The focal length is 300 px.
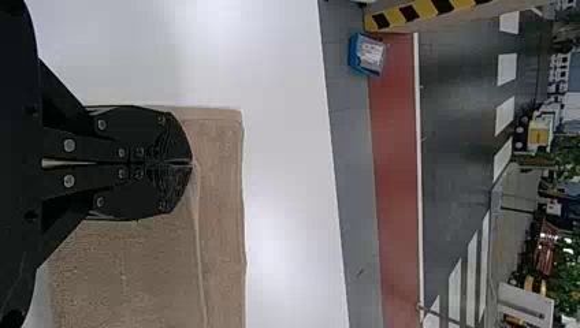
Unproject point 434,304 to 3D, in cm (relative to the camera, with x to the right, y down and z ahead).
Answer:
(177.0, 173.7, 360.5)

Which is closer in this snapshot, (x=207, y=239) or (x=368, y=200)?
(x=207, y=239)

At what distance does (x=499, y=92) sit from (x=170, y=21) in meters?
6.811

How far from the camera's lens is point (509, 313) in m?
6.102

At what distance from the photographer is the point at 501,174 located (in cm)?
633.7

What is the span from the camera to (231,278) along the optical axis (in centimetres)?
36.4

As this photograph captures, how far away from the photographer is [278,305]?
1.468 ft

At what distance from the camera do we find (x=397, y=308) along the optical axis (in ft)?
9.184

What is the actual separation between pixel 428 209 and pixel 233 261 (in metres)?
3.283

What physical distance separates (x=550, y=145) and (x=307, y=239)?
369.85 inches

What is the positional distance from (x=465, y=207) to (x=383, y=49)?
11.252 ft

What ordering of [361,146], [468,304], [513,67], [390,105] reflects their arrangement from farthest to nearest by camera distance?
[513,67] → [468,304] → [390,105] → [361,146]

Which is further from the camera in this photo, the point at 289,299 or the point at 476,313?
the point at 476,313

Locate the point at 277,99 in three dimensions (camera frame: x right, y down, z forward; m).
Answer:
(-0.018, -0.088, 0.411)

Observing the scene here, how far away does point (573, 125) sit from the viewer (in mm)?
10467

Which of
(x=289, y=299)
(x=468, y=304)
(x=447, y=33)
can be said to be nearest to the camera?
(x=289, y=299)

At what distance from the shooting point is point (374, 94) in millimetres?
2180

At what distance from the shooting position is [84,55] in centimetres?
25.3

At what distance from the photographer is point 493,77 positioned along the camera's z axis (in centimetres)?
505.7

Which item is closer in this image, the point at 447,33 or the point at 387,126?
the point at 387,126

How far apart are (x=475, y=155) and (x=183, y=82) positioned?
5163 mm

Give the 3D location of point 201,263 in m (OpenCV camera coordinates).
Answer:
(-0.100, 0.114, 0.335)

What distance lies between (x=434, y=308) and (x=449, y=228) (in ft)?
3.282
